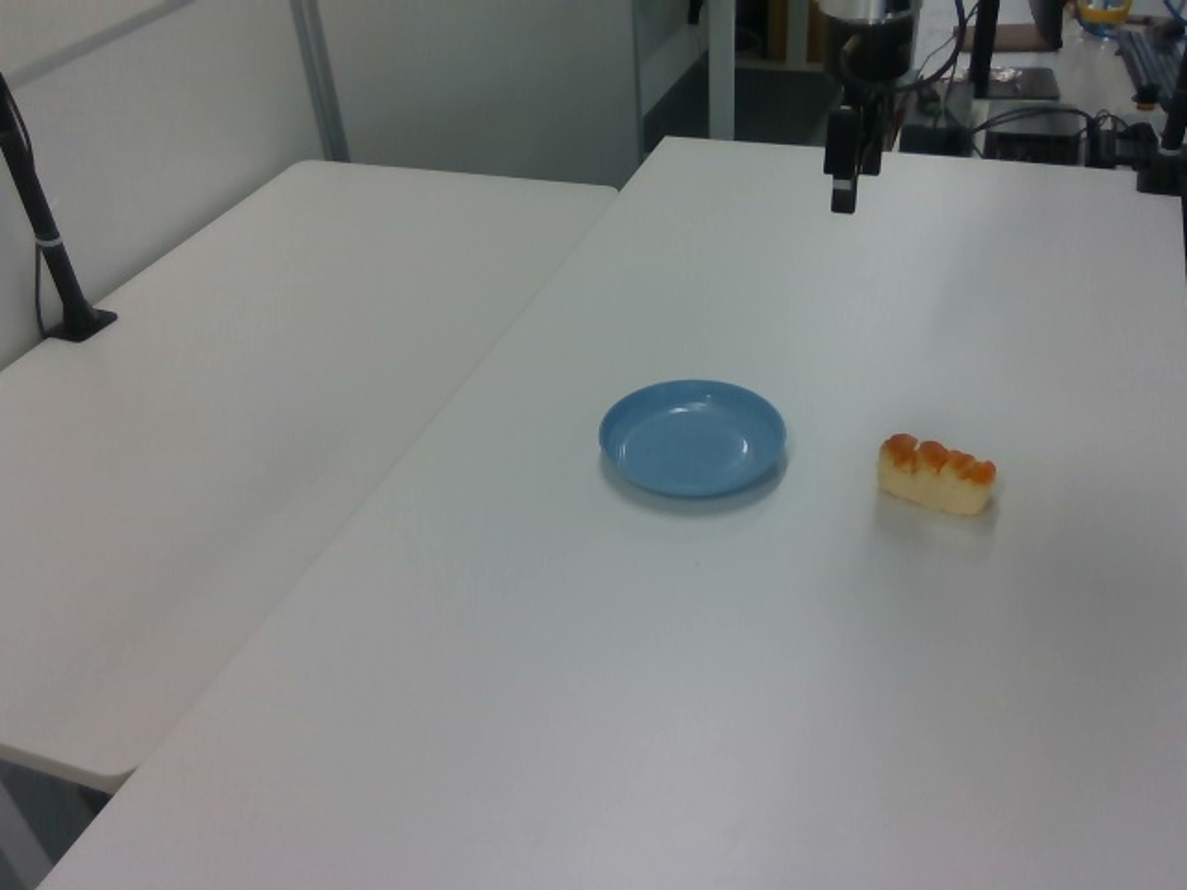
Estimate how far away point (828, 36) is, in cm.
98.6
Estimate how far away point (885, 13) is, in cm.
93.9
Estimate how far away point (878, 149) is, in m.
1.090
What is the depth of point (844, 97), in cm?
99.4
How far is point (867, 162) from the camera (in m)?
1.102
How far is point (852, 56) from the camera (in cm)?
97.1
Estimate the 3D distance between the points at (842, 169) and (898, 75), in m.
0.092
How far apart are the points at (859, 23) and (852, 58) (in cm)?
2.9
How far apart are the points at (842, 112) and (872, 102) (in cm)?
5.4
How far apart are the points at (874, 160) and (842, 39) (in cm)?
15.9
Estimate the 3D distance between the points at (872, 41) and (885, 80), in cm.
3.7
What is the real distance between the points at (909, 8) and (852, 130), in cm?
10.7
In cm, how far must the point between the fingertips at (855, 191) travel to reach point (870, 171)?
4.4
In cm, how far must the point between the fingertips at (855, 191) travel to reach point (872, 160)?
4.6
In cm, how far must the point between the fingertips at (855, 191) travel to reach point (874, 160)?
4.6
